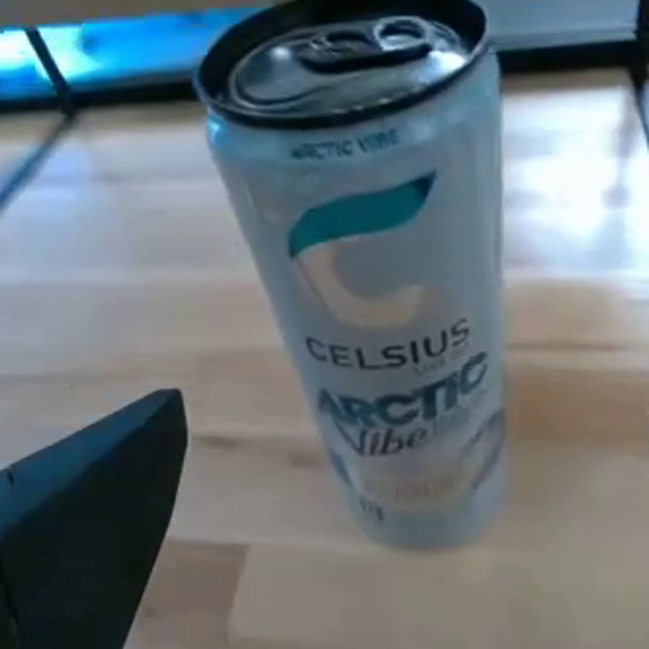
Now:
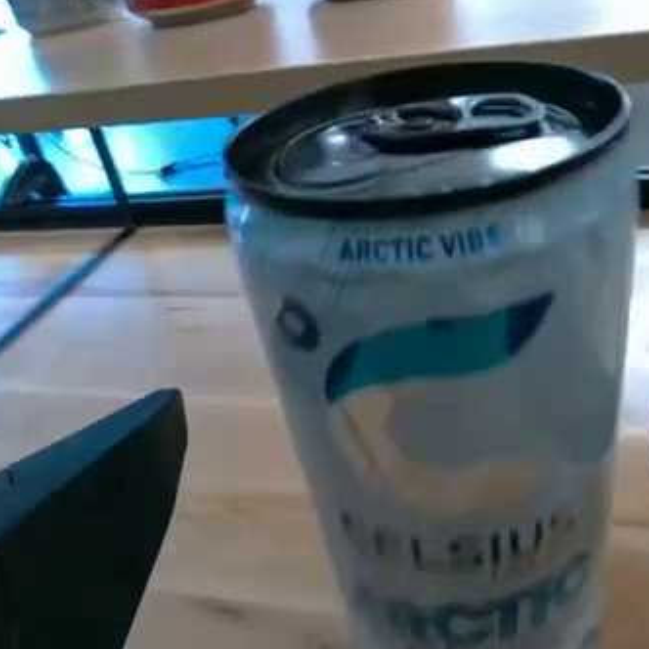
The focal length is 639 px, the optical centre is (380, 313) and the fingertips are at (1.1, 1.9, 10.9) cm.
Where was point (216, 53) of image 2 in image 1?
out of view
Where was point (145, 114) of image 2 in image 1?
[93, 15]
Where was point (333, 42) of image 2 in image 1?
out of view
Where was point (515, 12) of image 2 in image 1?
out of view
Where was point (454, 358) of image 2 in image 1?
[374, 219]
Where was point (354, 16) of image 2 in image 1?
out of view
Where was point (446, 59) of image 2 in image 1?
out of view
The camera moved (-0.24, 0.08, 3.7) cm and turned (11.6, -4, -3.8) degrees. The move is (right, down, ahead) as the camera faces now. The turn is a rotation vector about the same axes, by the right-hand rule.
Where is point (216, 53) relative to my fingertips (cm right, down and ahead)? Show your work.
In image 1: out of view, so can't triangulate
Depth by eye ≈ 21.1 cm
Right of the camera = (x - centre x) * depth / focal length = (216 - 380) * 21.1 / 639 = -5.4 cm
Down from the camera = (y - centre y) * depth / focal length = (53 - 313) * 21.1 / 639 = -8.6 cm
Offset = (right, down, depth) - fingertips = (-5.4, -8.6, 21.1) - (1.1, 1.9, 10.9) = (-6.5, -10.5, 10.2) cm
Is that point where the fingertips would close? no
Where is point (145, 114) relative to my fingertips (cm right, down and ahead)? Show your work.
In image 1: (93, 15)
Lens distortion: small, but the shift is too small to rely on once the turn is undone
Depth by eye ≈ 19.2 cm
Right of the camera = (x - centre x) * depth / focal length = (145 - 380) * 19.2 / 639 = -7.1 cm
Down from the camera = (y - centre y) * depth / focal length = (114 - 313) * 19.2 / 639 = -6.0 cm
Offset = (right, down, depth) - fingertips = (-7.1, -6.0, 19.2) - (1.1, 1.9, 10.9) = (-8.2, -7.9, 8.3) cm
Is that point where the fingertips would close? no
